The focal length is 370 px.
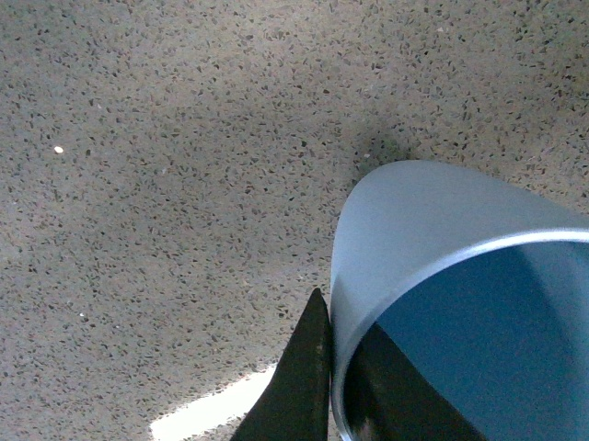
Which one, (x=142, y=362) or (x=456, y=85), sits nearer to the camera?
(x=456, y=85)

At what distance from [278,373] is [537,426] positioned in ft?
0.272

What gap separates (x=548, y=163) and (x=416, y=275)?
0.489 feet

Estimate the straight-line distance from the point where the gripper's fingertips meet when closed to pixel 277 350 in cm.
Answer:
11.1

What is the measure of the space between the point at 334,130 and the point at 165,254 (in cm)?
10.9

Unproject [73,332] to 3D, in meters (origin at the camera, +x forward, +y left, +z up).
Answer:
(0.207, 0.126, -0.061)

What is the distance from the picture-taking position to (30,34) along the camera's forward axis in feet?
0.582

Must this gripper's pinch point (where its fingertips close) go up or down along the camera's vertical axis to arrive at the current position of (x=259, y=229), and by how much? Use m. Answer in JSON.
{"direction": "up", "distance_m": 0.020}

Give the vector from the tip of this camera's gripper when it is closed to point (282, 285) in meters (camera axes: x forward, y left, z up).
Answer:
(0.092, 0.015, -0.010)

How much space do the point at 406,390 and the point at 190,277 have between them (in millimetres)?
152

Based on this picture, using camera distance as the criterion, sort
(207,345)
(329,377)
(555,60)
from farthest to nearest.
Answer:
(207,345)
(555,60)
(329,377)

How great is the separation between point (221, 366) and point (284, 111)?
0.464 feet

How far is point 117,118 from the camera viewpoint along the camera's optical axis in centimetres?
18.3

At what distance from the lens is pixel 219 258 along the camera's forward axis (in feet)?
0.634

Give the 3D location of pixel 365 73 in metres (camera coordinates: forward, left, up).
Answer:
(0.171, -0.034, 0.072)

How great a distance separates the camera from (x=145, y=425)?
0.707ft

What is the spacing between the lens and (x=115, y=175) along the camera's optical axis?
0.619 feet

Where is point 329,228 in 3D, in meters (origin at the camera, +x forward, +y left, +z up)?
(0.186, -0.018, -0.001)

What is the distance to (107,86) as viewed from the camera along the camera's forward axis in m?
0.181

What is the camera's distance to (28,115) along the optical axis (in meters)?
0.185

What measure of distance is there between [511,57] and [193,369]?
22.5 cm

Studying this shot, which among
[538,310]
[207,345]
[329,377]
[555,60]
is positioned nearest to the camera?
[329,377]

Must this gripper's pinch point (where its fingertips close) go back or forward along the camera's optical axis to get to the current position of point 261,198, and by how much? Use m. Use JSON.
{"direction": "forward", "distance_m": 0.084}

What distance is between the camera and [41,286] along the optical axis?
0.667ft

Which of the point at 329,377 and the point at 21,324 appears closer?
the point at 329,377

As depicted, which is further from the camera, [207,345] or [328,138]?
[207,345]

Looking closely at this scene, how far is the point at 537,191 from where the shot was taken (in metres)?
0.175
